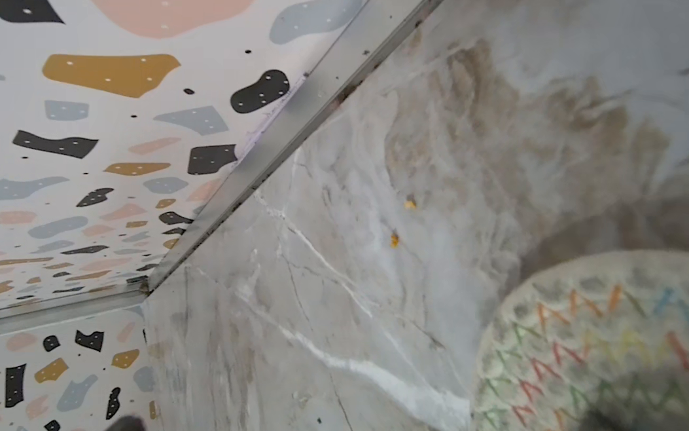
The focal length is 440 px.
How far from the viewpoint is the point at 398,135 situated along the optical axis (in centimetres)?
14.9

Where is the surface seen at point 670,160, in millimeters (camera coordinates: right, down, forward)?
(63, -10, 82)

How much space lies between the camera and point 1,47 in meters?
0.175

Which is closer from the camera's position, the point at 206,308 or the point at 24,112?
the point at 24,112

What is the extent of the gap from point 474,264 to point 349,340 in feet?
0.268

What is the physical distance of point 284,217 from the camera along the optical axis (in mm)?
234

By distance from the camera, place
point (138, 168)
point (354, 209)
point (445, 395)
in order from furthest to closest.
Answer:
point (138, 168)
point (354, 209)
point (445, 395)

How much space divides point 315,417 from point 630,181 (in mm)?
186

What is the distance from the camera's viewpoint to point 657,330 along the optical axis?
8.5cm

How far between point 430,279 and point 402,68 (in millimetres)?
65

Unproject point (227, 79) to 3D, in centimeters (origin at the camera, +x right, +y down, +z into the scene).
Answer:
(-6.1, -6.7, 23.0)

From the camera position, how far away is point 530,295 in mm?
104

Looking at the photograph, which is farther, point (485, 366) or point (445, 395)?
point (445, 395)

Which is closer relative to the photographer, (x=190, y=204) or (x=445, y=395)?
(x=445, y=395)

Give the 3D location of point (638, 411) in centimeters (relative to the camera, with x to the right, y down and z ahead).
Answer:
(6.0, 3.7, 9.0)

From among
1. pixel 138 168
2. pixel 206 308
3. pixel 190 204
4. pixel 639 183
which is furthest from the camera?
pixel 190 204

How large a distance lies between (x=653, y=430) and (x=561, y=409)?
18 mm

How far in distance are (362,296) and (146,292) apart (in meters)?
0.644

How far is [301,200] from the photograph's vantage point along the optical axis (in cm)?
21.5

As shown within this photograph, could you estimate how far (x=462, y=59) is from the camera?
122 mm

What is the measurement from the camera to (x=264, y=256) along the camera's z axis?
264mm

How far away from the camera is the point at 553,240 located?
4.11 inches

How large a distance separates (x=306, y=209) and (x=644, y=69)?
0.153 metres
